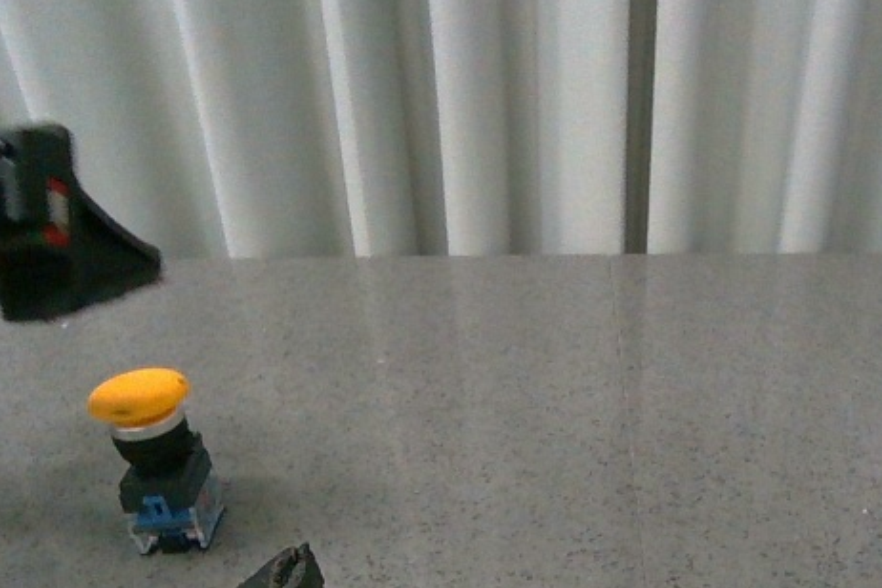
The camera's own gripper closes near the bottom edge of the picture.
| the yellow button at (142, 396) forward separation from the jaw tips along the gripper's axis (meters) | 0.192 |
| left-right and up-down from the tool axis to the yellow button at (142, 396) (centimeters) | left by 17.3, then down by 8.6 |
